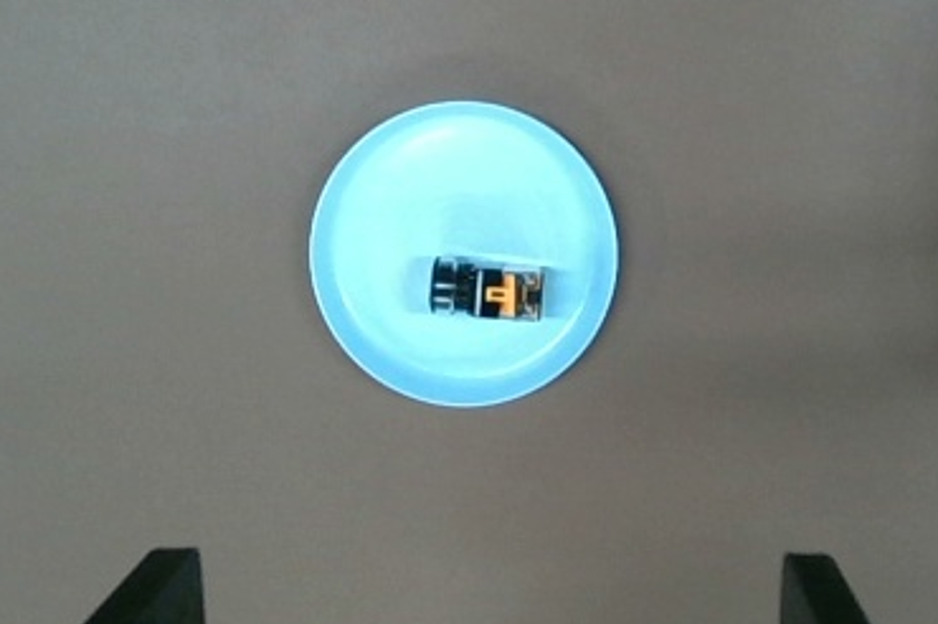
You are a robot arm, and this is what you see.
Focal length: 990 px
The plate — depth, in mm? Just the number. 602
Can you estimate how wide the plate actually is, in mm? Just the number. 188
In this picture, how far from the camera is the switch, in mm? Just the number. 578
